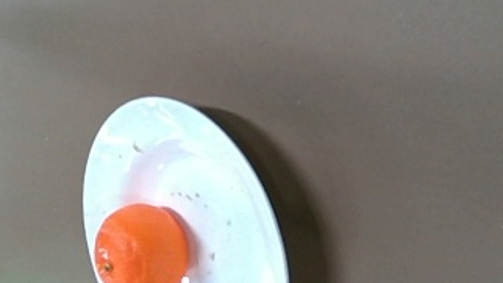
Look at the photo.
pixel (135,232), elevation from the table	4.7 centimetres
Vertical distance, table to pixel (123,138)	2.7 centimetres
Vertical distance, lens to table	29.3 centimetres
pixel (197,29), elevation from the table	0.0 centimetres
